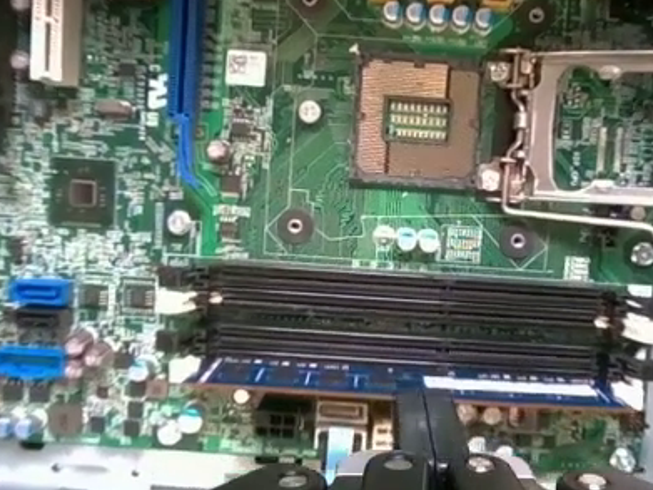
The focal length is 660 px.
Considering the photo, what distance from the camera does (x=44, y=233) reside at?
0.23 m

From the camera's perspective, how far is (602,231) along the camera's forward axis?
21.3cm

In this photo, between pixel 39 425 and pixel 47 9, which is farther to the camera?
pixel 39 425

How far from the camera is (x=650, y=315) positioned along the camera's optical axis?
0.20m

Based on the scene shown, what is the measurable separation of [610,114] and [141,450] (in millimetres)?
202

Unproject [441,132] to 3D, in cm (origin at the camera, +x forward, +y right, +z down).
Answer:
(21.5, 3.8, -3.7)

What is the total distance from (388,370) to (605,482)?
0.364ft

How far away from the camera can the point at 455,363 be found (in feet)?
0.71

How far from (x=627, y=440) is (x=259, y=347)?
13.1 cm

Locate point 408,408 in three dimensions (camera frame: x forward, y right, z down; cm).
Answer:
(16.0, 2.0, 4.0)

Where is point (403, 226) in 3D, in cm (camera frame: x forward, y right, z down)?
(22.0, 2.6, -0.6)

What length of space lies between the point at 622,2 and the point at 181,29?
0.467 feet

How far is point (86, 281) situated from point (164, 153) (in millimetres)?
51

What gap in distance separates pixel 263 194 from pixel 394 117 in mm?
51

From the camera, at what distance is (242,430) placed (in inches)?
9.05

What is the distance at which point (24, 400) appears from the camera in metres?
0.23

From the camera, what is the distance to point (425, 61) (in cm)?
21.3

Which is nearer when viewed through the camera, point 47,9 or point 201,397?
point 47,9

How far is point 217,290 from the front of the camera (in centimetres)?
22.0

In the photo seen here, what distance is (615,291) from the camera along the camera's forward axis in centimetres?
21.2
